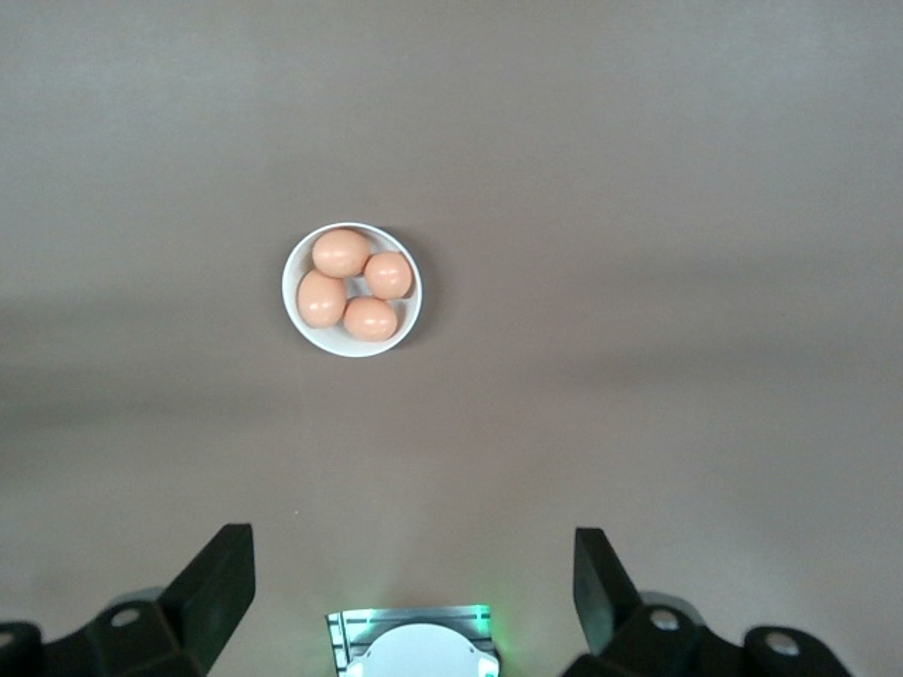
(1) In this wrist-cam shot, is the bowl located at (333, 339) on the left or the right side of the fingers?
Solution: Left.
(2) Verify: TCP axis passes within 34 mm of the brown egg located at (371, 320). Yes or no?
Solution: No.
(3) Moving forward 200 mm along where it's aimed, does the hand stay short of the bowl located at (333, 339)? Yes or no?
Solution: Yes.
(4) Would the gripper still be short of the brown egg located at (371, 320) after advancing 200 mm in the direction it points? Yes or no?
Solution: Yes.
(5) in my own camera frame should I move up or down so I'm pointing straight at the bowl located at (333, 339)
Solution: Up.
